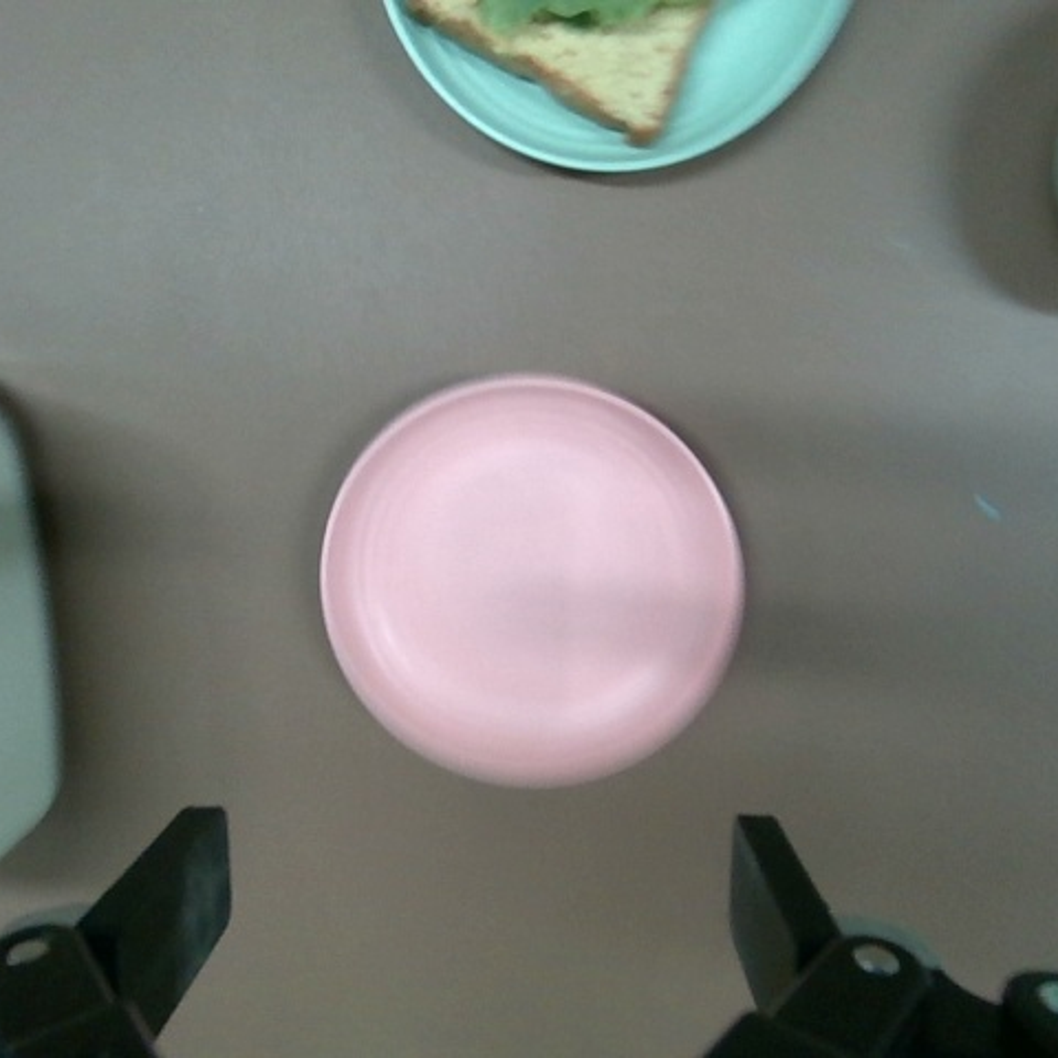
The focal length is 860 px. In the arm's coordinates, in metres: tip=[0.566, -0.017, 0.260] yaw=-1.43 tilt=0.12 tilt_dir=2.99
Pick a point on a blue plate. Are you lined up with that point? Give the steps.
Blue plate: pixel (757, 49)
Going straight down, the gripper lands at: (532, 556)
Gap right in the picture ≈ 0.100 m
Gap up in the picture ≈ 0.222 m
Picture right, in the arm's axes = (cos(yaw), sin(yaw)) = (cos(-1.43), sin(-1.43)) = (0.140, -0.990)
Picture up, in the arm's axes = (-sin(yaw), cos(yaw)) = (0.990, 0.140)
Move = gap right · picture right + gap up · picture up = 0.100 · (0.140, -0.990) + 0.222 · (0.990, 0.140) = (0.234, -0.068) m
Goal = tip + move = (0.566, -0.017) + (0.234, -0.068) = (0.800, -0.085) m
Distance to move = √(0.234² + (-0.068)²) = 0.244 m
Lined up (within 0.02 m)? 0.244 ≥ 0.02, so no
